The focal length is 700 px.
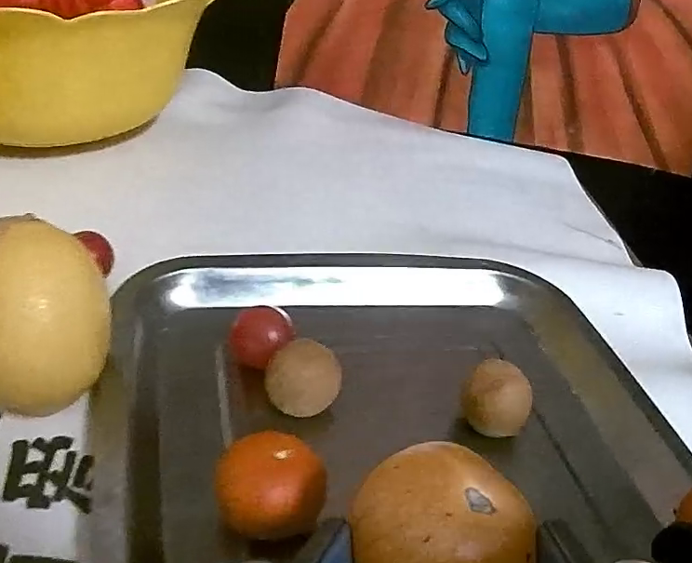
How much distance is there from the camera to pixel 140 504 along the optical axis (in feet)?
0.628

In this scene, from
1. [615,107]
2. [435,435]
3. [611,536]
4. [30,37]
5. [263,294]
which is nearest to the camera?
[611,536]

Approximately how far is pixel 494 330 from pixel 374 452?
0.101 m

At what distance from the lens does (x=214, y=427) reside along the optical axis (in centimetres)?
23.2

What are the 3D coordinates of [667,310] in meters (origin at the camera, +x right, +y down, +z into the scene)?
(0.173, 0.013, 0.345)

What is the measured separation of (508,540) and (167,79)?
378 mm

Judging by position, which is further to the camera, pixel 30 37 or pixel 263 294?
pixel 30 37

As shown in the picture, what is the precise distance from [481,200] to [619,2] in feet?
1.642

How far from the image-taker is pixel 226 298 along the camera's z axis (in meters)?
0.295

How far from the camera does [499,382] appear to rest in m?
0.238

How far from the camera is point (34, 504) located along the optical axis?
0.624 ft

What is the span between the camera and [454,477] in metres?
0.152

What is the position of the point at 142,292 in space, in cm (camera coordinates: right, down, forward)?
(-8.4, 0.3, 27.7)

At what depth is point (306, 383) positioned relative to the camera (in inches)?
9.09

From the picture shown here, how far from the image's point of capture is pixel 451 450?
161 millimetres

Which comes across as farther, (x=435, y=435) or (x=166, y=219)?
(x=166, y=219)

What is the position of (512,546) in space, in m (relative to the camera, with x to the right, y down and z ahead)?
(0.036, 0.058, 0.141)

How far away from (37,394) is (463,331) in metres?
0.181

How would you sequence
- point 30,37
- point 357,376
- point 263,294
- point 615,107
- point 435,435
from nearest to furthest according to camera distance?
point 435,435 → point 357,376 → point 263,294 → point 30,37 → point 615,107

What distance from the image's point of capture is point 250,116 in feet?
1.682

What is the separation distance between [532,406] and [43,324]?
18.5cm

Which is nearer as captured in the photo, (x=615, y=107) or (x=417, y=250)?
(x=417, y=250)

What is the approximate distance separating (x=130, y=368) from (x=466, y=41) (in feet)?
2.211
